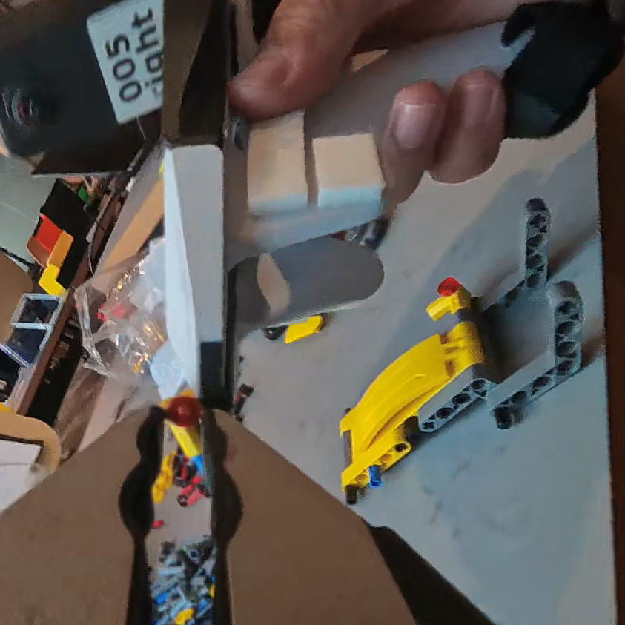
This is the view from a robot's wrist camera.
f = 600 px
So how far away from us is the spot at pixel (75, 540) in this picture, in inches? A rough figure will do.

approximately 3 in

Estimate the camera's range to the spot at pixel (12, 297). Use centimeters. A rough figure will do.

approximately 214 cm

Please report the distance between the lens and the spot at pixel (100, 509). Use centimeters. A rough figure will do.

approximately 9 cm

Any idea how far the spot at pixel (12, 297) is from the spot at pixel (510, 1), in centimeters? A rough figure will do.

approximately 225 cm

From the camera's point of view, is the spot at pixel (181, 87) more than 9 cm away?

yes

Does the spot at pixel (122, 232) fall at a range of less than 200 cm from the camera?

yes

